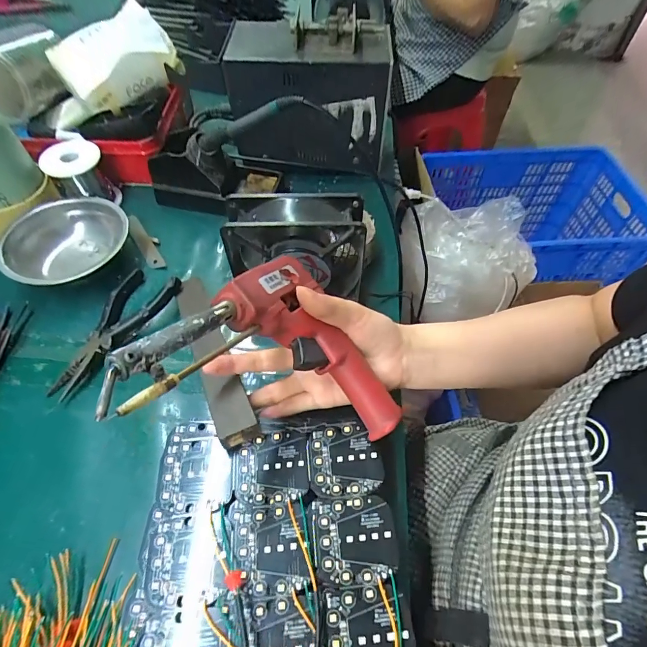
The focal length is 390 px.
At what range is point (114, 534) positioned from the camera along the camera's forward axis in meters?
0.296

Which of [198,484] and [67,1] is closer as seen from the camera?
[198,484]

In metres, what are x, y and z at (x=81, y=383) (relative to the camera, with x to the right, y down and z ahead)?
(-0.225, 0.056, 0.365)

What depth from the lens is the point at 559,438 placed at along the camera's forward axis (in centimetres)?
20.8

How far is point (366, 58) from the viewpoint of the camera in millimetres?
438

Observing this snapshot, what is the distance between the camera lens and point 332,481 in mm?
274

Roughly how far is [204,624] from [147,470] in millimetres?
138

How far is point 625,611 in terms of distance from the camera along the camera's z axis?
156 mm

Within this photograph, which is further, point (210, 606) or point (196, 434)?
point (196, 434)

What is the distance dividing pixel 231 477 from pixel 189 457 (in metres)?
0.036

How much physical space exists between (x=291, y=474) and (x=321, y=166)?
398mm

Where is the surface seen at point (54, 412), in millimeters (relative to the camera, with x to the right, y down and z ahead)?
(-241, 81, 351)

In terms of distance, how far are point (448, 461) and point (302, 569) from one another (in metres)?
0.235

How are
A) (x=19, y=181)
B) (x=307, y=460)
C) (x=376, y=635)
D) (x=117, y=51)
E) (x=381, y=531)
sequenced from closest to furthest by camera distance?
(x=376, y=635) < (x=381, y=531) < (x=307, y=460) < (x=19, y=181) < (x=117, y=51)

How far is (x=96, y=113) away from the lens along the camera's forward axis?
51.5 cm

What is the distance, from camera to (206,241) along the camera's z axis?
1.557 ft

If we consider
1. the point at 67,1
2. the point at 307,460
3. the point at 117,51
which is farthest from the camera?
the point at 67,1

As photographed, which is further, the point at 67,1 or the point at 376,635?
the point at 67,1

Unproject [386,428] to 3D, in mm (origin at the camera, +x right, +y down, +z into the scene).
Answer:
(45, 76, 275)

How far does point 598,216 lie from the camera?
127.8 centimetres

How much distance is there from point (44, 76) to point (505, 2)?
1052 millimetres

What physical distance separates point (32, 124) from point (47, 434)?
0.440 m

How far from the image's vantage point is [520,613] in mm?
178
